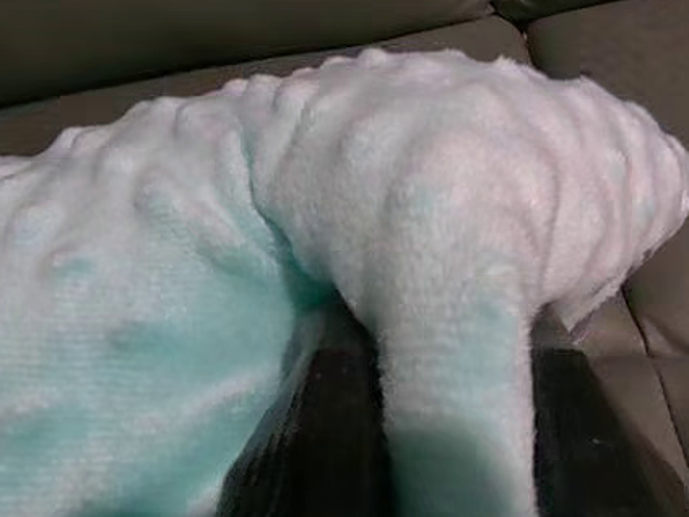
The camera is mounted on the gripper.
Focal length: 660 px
Pixel column 468, row 293 — depth (centimetres)? Answer in JSON.
Answer:
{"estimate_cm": 6.6}
Could you work out the distance between pixel column 28, row 387 and pixel column 563, row 52 (centimetres)? Answer in JSON.
Answer:
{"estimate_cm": 43.2}
what depth is pixel column 28, row 387 at
Use centimetres. Answer in JSON.
Answer:
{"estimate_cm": 9.2}
Distance, pixel column 306, row 309 to pixel column 527, row 467 (centimetres)? Answer in JSON.
Answer:
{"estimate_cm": 4.9}
How far is pixel column 634, row 394 from me, looking through this camera (centimetres)? Answer in JSON.
Answer:
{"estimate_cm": 29.4}
Need the farther of pixel column 563, row 52 and pixel column 343, row 108 from the camera. Answer in JSON.
Answer:
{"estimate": "pixel column 563, row 52"}
